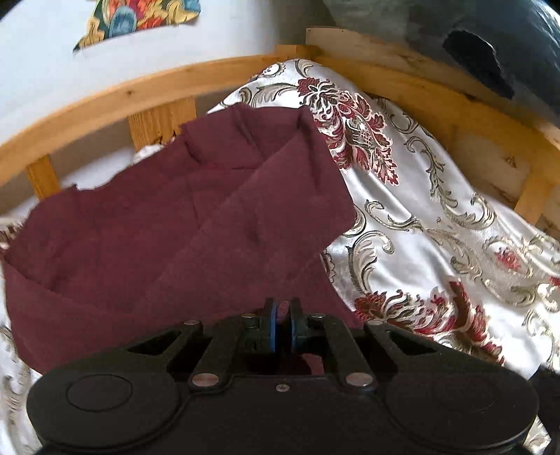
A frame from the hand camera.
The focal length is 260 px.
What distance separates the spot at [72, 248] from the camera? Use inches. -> 9.2in
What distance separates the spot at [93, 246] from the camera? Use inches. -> 9.5in
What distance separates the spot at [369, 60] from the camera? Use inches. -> 14.8in
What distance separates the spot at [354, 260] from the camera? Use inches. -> 10.3in
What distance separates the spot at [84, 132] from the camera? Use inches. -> 11.0in
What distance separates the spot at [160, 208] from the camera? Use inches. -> 10.8in
